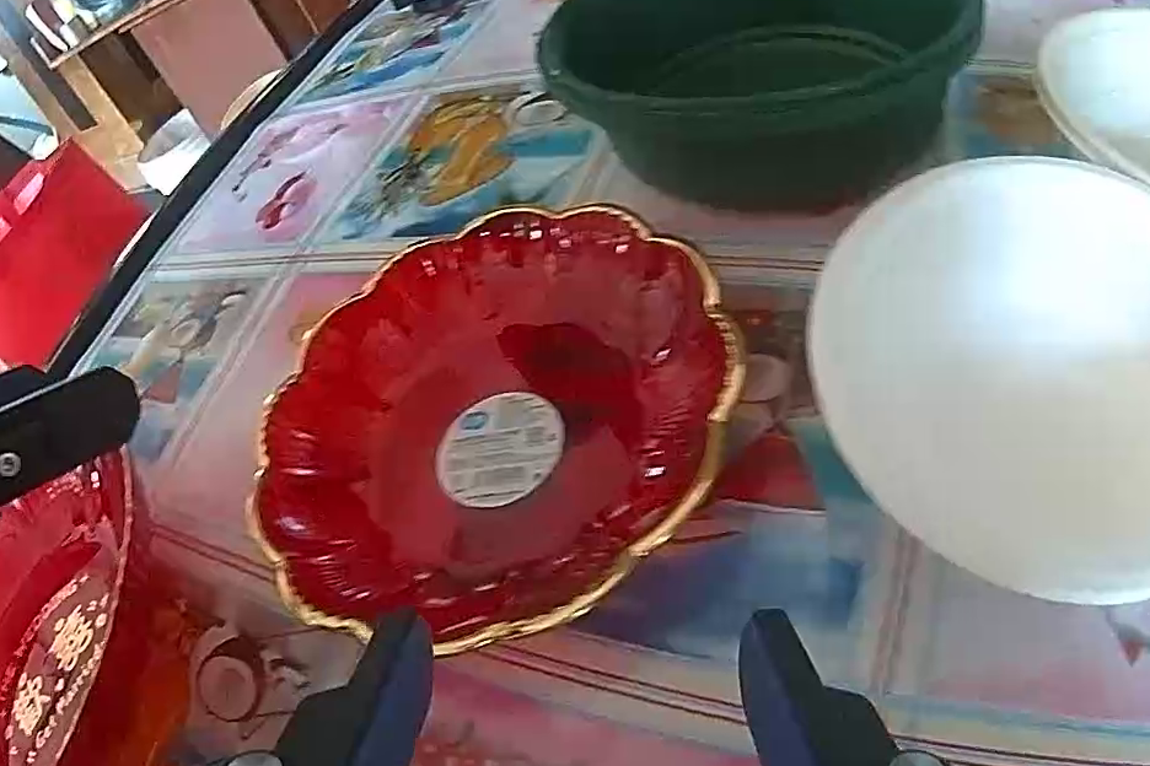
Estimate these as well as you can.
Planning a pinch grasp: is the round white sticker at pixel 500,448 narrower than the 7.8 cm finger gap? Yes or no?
yes
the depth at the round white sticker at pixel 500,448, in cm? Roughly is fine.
24 cm
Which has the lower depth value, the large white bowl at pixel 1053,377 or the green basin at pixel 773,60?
the large white bowl
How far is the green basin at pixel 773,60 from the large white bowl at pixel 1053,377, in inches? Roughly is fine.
8 in
